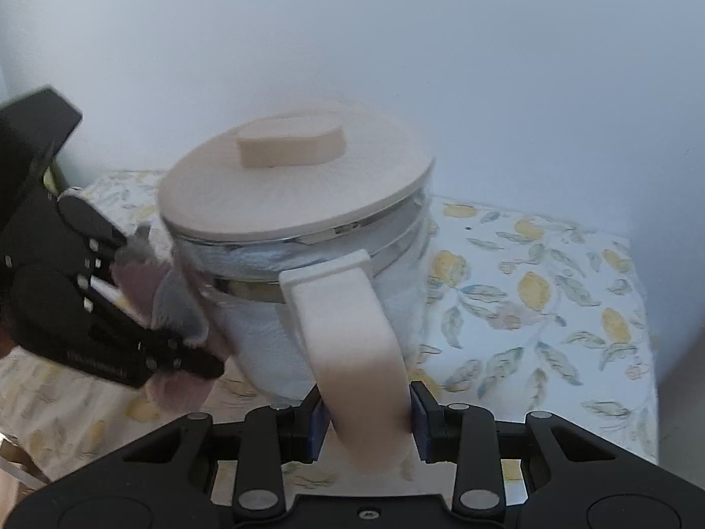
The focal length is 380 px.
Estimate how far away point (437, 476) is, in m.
0.234
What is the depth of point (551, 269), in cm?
34.6
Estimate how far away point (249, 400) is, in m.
0.283
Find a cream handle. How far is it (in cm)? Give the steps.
Position in the image: (346, 332)
Opposite edges: (315, 377), (400, 349)
Size in the image = sqrt((400 - 315)^2 + (377 - 349)^2) = 89 px
Physical size: about 2.8 cm
Distance from the camera = focal length * physical size / size in the image = 380 * 2.8 / 89 = 12.0 cm
